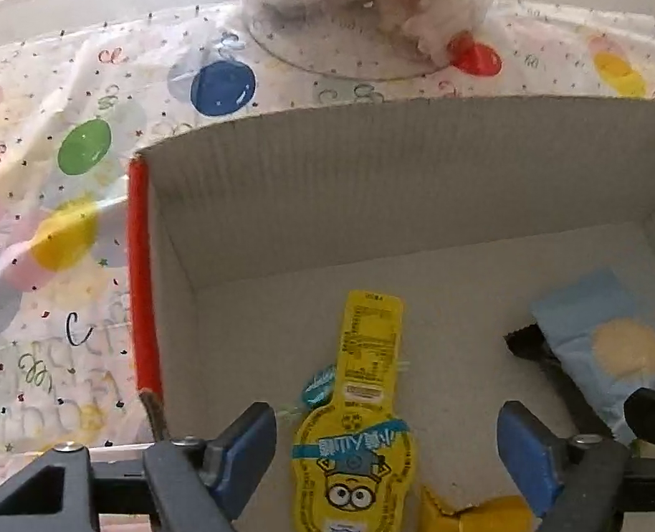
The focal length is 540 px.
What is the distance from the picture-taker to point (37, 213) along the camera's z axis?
29.5 centimetres

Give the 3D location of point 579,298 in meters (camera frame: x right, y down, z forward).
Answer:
(0.118, 0.015, 0.234)

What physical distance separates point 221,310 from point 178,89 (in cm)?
16.6

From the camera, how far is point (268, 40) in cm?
36.3

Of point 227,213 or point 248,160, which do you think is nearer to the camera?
point 248,160

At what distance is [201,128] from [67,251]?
0.488ft

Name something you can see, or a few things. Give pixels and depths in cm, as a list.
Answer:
- yellow Minion pouch (354, 452): 22.1 cm
- light blue packet (620, 351): 21.3 cm
- yellow packet (472, 528): 20.0 cm
- open cardboard box (430, 181): 23.3 cm

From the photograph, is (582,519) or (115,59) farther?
(115,59)

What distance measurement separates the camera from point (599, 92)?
1.177 ft

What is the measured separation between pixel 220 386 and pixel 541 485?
182 mm

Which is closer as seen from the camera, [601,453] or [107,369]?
[601,453]

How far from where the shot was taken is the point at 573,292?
0.779 ft

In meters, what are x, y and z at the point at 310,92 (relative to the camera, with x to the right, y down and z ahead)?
(-0.013, -0.114, 0.341)

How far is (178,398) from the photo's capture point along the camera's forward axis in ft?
0.57

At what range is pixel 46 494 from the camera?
0.08 m

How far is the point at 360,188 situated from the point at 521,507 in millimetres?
156

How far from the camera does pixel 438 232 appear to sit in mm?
272

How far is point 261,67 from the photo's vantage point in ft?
1.16
